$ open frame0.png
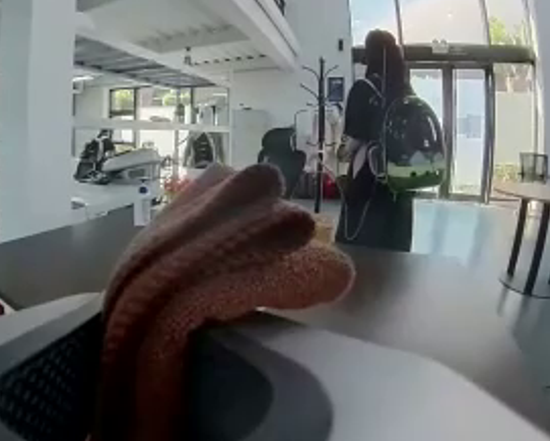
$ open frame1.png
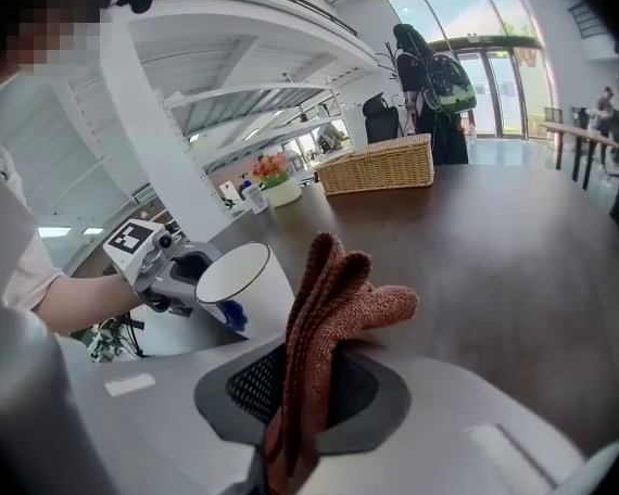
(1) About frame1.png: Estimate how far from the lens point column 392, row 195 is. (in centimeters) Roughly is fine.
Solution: 34 centimetres.
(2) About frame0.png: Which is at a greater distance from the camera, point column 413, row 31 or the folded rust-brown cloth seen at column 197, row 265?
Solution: Point column 413, row 31.
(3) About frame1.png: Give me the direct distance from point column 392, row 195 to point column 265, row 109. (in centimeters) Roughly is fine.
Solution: 215 centimetres.
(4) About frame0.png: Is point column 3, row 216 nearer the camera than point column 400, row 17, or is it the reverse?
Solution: Point column 3, row 216.
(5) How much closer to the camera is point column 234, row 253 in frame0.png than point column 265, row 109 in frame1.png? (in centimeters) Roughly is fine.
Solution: 153 centimetres.
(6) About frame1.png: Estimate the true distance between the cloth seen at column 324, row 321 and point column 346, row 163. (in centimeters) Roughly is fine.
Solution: 42 centimetres.
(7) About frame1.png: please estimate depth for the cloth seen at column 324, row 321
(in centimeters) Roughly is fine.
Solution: 8 centimetres.
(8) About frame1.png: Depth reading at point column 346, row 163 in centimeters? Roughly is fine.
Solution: 40 centimetres.
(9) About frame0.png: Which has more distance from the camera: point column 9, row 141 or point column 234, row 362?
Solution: Point column 9, row 141.
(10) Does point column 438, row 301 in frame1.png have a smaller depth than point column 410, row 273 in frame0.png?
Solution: Yes.
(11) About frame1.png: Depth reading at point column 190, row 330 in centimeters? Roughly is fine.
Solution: 24 centimetres.
